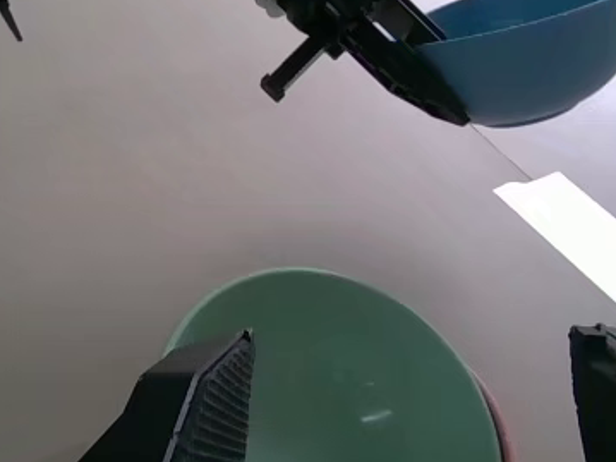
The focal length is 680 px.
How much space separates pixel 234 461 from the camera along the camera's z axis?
8.6cm

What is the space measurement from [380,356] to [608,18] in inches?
6.88

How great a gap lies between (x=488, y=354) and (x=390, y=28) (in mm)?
172

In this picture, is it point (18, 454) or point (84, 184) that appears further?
point (84, 184)

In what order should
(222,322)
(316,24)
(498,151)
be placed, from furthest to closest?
(498,151) → (316,24) → (222,322)

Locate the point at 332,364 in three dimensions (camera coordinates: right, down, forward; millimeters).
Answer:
(10, 57, 284)

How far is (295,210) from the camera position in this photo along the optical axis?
422mm

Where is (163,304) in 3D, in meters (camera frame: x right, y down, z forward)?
(-0.076, 0.039, 0.359)

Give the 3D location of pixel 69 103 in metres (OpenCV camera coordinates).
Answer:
(-0.163, -0.087, 0.479)

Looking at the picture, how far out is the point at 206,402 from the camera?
7.6 centimetres

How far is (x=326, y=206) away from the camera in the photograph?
425 mm

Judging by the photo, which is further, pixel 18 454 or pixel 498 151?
pixel 498 151

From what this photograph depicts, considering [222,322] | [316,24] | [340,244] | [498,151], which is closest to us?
[222,322]

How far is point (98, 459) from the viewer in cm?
6.7

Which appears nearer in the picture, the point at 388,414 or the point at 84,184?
the point at 388,414

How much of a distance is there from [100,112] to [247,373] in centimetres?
41.4

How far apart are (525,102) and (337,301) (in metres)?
0.132

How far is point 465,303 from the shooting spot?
1.232 feet

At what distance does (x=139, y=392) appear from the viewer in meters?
0.076

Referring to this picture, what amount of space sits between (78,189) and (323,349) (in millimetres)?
212

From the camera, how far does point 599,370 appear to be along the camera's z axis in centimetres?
8.3

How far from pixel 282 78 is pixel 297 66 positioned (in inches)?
0.44

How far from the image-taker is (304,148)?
469 mm
